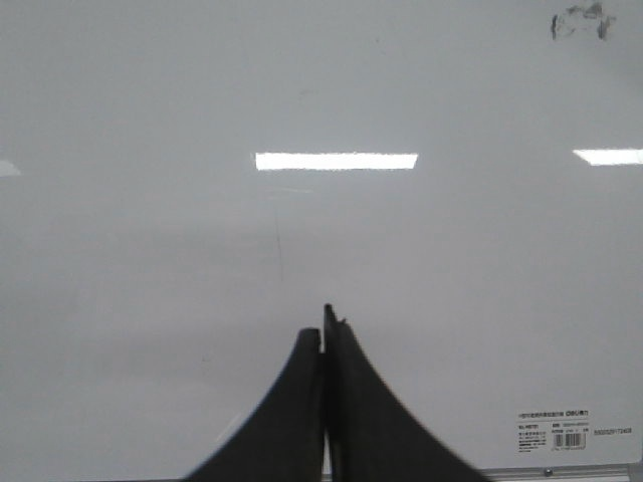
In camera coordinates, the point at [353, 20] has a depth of 305 mm.
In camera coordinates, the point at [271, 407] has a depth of 80 mm.
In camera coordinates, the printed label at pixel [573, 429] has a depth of 323 mm.
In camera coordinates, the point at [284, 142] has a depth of 306 mm.
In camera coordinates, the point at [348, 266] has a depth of 310 mm.
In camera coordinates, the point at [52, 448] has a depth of 317 mm.
